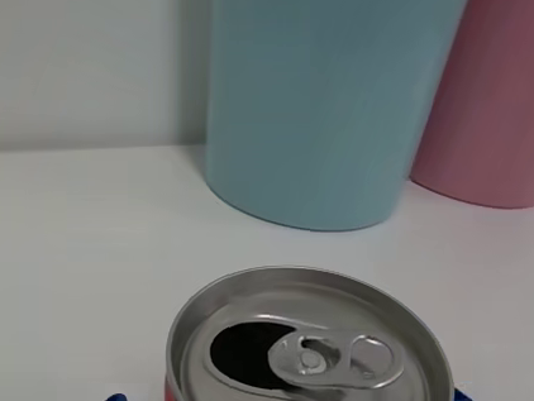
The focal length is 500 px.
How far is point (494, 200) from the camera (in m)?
0.387
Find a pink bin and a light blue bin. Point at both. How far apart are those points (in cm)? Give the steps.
Pink bin: at (518, 80), depth ≈ 33.5 cm
Light blue bin: at (334, 18), depth ≈ 25.0 cm
Offset across the image ≈ 13.3 cm
Depth offset = 33.5 − 25.0 = 8.5 cm
Straight-line distance = √(offset across the image² + depth offset²) = √(13.3² + 8.5²) = 15.8 cm
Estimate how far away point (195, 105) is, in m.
0.398
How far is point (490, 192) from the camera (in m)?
0.384
